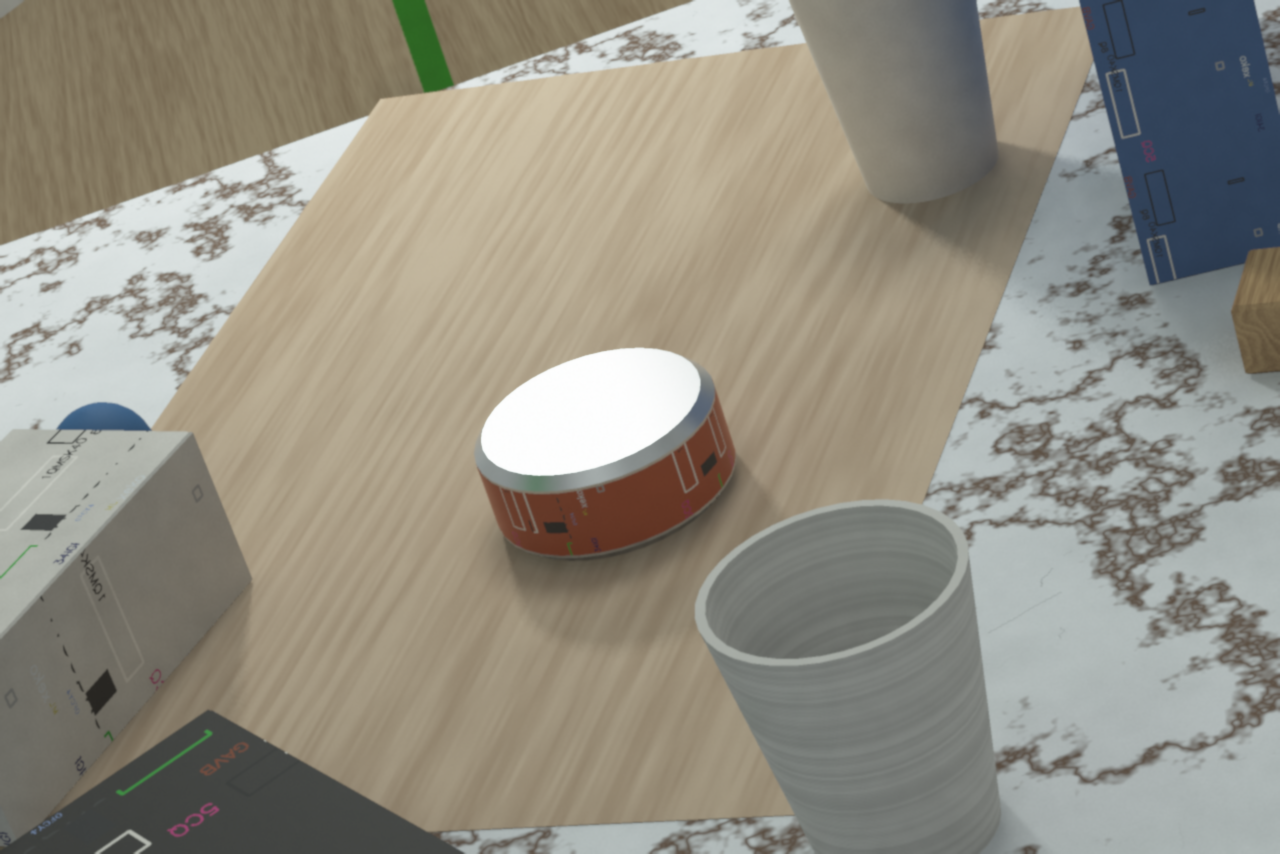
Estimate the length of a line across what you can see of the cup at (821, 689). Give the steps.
True size: about 6.9 cm
Edge pixels: (735, 700), (982, 669)
Apparent size = sqrt((982 - 735)^2 + (700 - 669)^2) = 249 px
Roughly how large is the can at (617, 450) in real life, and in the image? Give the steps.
True size: about 8.3 cm
Edge pixels: (487, 494), (723, 415)
Apparent size = sqrt((723 - 487)^2 + (494 - 415)^2) = 249 px
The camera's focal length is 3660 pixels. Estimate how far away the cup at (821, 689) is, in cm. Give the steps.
Depth = focal length * true size / apparent size = 3660 * 6.9 / 249 = 101.4 cm
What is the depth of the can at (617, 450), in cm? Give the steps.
Depth = focal length * true size / apparent size = 3660 * 8.3 / 249 = 122.0 cm
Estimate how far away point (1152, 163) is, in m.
1.246
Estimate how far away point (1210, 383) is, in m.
1.205
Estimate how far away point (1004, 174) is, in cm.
137.3
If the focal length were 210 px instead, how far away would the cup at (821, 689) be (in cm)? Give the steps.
Depth = focal length * true size / apparent size = 210 * 6.9 / 249 = 5.8 cm
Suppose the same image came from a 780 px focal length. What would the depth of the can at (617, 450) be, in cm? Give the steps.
Depth = focal length * true size / apparent size = 780 * 8.3 / 249 = 26.0 cm
